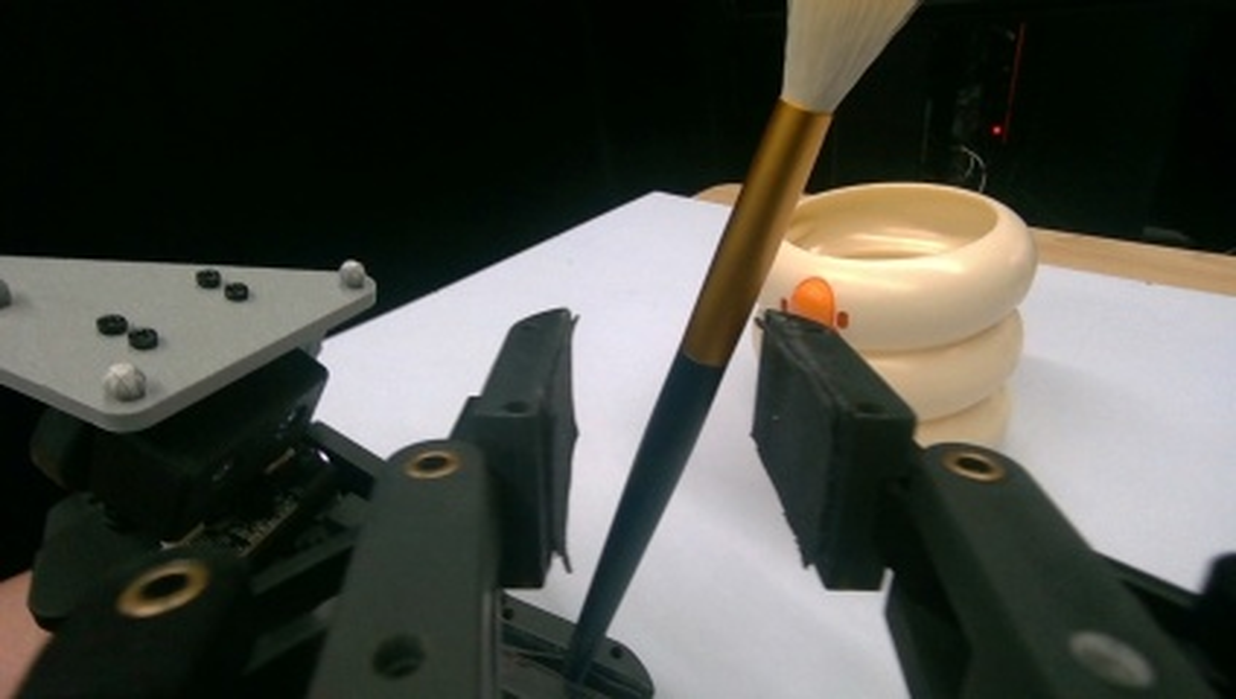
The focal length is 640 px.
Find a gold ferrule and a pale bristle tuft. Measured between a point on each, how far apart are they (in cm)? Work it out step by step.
Gold ferrule: at (788, 152), depth ≈ 7.4 cm
Pale bristle tuft: at (838, 30), depth ≈ 6.7 cm
Difference across the image ≈ 1.1 cm
Depth difference = 7.4 - 6.7 = 0.7 cm
Total distance = sqrt(difference across the image^2 + depth difference^2) = sqrt(1.1^2 + 0.7^2) = 1.3 cm
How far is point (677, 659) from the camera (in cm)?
20.9
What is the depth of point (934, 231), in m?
0.264
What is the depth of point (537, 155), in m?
1.141
